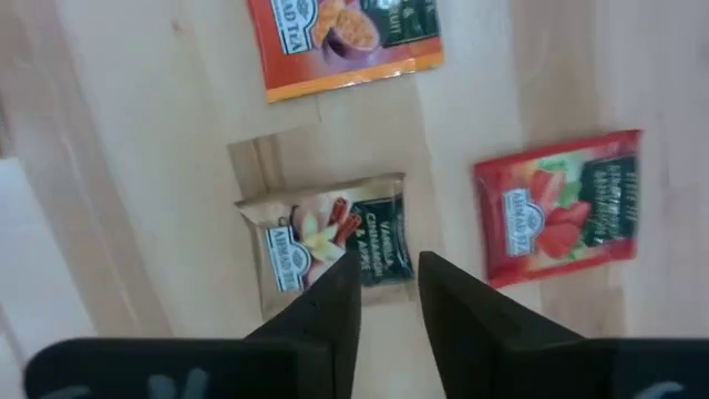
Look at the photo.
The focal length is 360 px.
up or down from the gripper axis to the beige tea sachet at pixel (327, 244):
down
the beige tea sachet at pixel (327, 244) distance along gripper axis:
0.057 m
